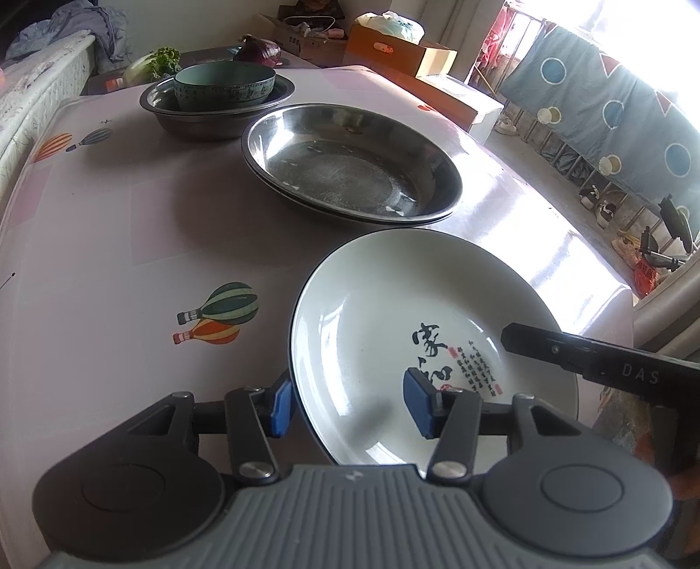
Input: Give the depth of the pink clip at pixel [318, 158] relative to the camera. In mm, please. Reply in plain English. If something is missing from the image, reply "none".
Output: none
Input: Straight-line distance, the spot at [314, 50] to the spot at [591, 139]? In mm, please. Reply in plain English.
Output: Close to 1832 millimetres.
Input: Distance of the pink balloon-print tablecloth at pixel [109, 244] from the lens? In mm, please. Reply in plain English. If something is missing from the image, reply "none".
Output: Approximately 185 millimetres.
